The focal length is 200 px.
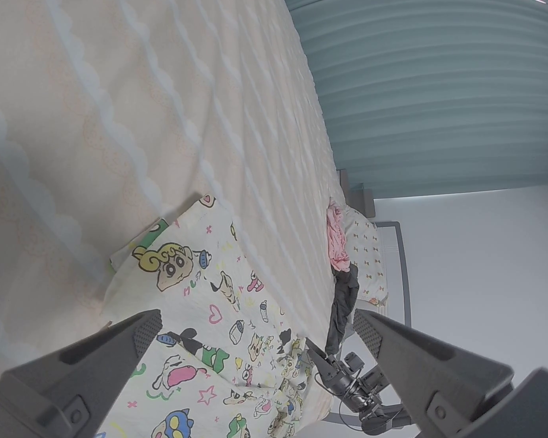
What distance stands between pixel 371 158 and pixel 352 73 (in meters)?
0.73

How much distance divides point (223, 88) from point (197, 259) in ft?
0.78

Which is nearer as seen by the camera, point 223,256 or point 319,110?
point 223,256

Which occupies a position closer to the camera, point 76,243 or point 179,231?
point 76,243

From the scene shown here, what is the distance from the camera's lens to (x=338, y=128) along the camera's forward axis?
4.713ft

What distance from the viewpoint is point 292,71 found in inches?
24.11

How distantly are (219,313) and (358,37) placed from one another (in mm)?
1481

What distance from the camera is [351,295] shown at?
969 millimetres

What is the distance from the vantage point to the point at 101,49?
99 millimetres

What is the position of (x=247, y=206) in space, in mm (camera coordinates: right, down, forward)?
(-40, -18, 304)

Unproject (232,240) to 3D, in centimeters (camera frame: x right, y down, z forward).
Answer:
(-4.8, 2.5, 23.0)

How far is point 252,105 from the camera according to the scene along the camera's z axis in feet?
1.10

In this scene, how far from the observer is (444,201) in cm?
158.8

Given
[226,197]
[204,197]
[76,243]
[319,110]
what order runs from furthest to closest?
[319,110] > [226,197] > [204,197] > [76,243]

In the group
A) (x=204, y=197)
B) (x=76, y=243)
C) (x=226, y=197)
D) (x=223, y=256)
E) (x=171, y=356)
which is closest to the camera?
(x=76, y=243)

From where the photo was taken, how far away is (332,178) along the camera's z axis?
115.6cm

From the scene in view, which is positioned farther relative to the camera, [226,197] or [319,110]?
[319,110]

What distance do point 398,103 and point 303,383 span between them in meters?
1.60

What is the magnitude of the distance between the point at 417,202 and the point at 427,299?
0.94m

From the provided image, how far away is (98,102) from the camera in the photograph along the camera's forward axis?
0.352ft

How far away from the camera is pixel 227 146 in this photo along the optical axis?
0.859ft

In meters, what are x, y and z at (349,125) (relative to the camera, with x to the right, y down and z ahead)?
(0.565, -0.686, 1.396)

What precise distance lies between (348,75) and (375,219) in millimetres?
1211
